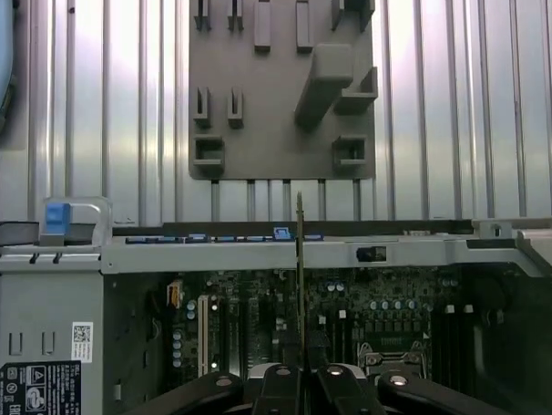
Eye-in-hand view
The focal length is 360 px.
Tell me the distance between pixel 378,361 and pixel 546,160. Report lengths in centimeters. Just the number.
30.7
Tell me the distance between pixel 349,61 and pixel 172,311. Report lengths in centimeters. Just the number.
28.2
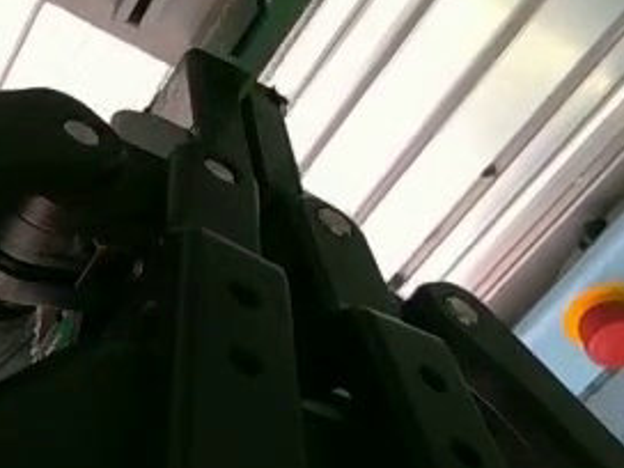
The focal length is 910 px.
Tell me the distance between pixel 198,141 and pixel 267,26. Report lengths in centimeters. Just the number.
4.6
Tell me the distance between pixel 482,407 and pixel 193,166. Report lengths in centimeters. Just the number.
4.8
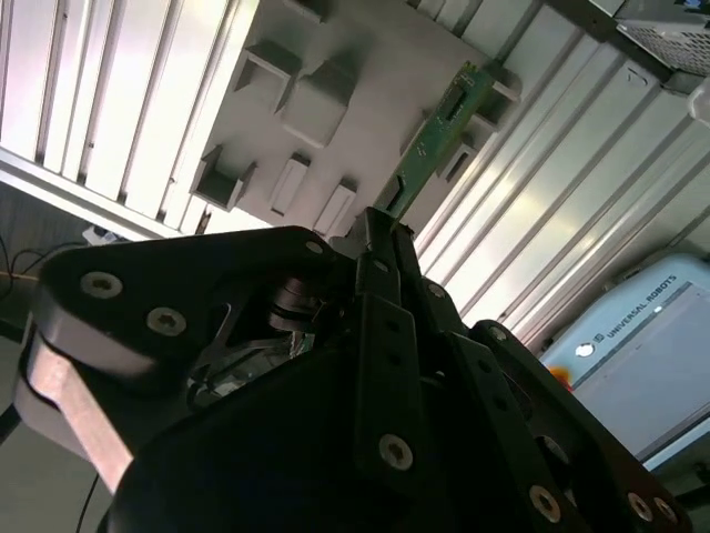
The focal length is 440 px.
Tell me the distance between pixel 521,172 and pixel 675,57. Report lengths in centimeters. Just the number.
12.9
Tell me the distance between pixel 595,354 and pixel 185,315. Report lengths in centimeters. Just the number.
45.5
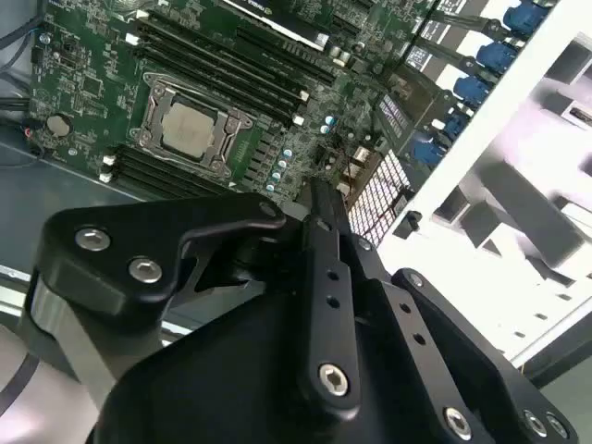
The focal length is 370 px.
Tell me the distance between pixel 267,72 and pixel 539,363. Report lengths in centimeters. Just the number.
206.1
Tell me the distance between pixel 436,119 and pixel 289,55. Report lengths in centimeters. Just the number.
14.7
